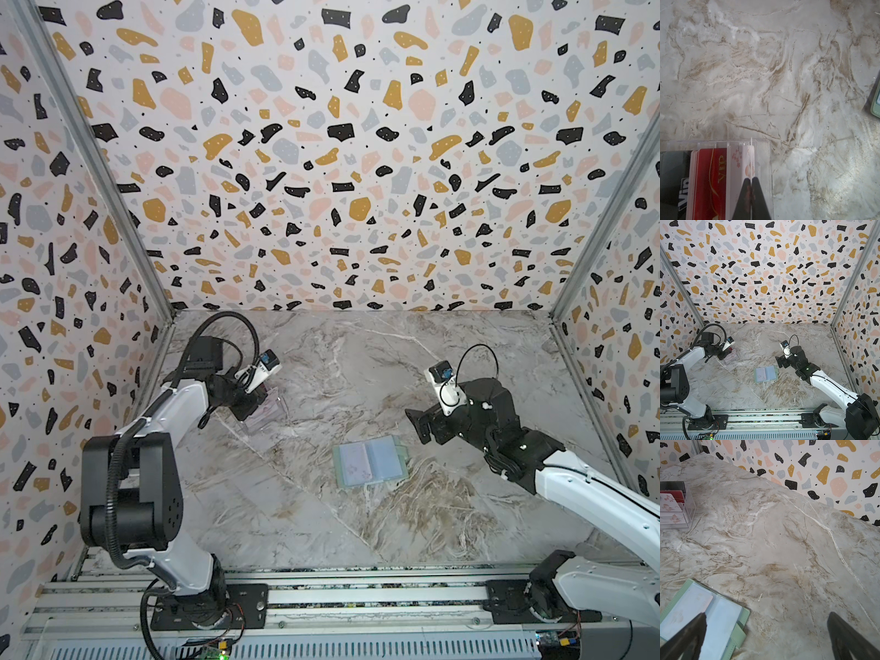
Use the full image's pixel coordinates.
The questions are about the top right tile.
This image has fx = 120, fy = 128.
(1) Depth to the point at (667,59), please.
Options: 40 centimeters | 21 centimeters | 6 centimeters | 12 centimeters
Solution: 21 centimeters
(2) How far off is the point at (810,85) from the point at (817,73)? A rough figure will do.
Solution: 2 centimeters.
(3) Need to know the nearer one: the point at (707,136) or the point at (817,73).
Options: the point at (707,136) | the point at (817,73)
Solution: the point at (707,136)
(4) Is the gap between the camera and the point at (815,163) smaller than 30 centimeters?
Options: No | Yes
Solution: Yes
(5) How far from the point at (815,163) is the point at (871,170)?
Options: 4 centimeters | 7 centimeters | 2 centimeters | 1 centimeter
Solution: 7 centimeters
(6) Which of the point at (871,170) and the point at (873,52) is at the greater distance from the camera?
Options: the point at (871,170) | the point at (873,52)
Solution: the point at (873,52)
(7) How far back from the lens is the point at (810,85)?
Options: 21 centimeters | 15 centimeters
Solution: 21 centimeters
(8) what's the real distance the point at (667,59) to the point at (873,52)
Options: 36 centimeters | 53 centimeters
Solution: 36 centimeters
